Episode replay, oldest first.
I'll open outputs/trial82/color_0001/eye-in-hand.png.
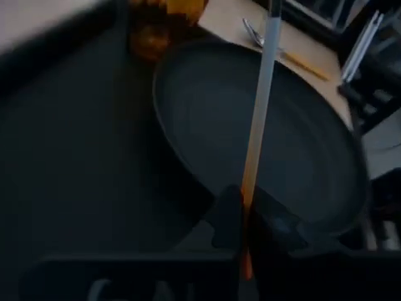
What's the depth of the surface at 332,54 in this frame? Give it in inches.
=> 24.2 inches.
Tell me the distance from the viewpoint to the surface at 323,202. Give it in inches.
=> 10.5 inches.
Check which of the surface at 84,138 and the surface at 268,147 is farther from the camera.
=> The surface at 268,147.
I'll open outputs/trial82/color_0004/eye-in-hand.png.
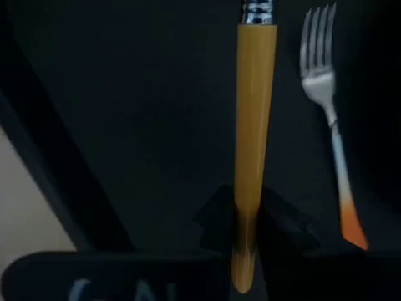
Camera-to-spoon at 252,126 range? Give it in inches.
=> 2.9 inches.
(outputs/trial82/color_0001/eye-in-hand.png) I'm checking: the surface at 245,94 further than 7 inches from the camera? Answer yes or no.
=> Yes.
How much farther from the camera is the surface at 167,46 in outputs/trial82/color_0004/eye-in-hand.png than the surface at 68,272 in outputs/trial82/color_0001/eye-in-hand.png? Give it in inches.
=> 5.1 inches.
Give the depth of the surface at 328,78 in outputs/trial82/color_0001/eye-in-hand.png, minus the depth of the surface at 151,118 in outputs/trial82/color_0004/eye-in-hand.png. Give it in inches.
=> 12.9 inches.
